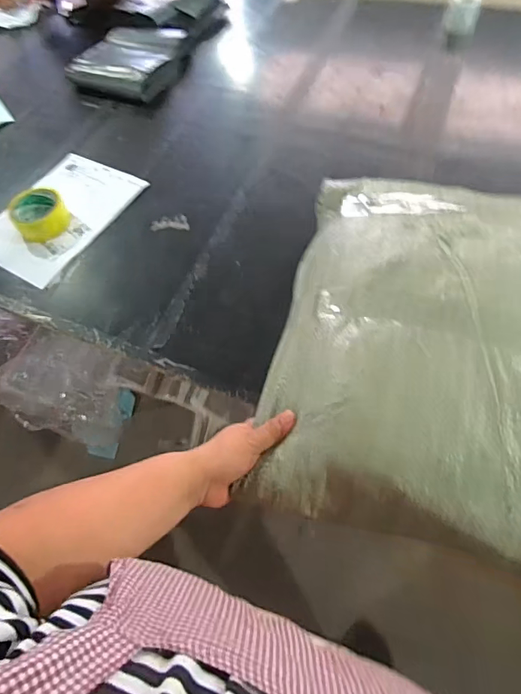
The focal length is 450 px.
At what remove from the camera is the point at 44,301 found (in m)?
0.722

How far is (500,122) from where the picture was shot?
955mm

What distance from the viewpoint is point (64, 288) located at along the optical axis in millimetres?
734

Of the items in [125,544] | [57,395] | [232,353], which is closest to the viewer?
[125,544]

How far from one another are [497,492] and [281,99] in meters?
0.917

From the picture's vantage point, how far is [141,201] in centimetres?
81.5

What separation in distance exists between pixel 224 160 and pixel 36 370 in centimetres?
76.1

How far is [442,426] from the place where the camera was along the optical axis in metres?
0.449

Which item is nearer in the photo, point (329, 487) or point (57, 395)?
point (329, 487)

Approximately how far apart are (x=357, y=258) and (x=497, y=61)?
0.860 metres

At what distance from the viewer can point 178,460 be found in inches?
18.51

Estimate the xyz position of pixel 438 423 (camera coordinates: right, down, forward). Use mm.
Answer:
(162, 68, 450)

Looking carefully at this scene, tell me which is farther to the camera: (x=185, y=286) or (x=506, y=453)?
(x=185, y=286)

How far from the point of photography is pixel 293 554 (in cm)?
138.5

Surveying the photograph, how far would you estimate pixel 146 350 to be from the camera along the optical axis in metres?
0.660

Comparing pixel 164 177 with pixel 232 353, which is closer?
pixel 232 353

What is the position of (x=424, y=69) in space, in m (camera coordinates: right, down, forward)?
(0.364, -0.628, 0.997)

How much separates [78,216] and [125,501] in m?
0.595

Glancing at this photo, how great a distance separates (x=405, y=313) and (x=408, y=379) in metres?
0.083

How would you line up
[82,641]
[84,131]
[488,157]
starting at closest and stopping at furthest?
[82,641]
[488,157]
[84,131]

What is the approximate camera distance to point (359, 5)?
116.6cm

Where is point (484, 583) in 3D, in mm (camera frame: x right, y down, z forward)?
(492, 521, 1137)

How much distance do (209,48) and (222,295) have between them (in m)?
0.905
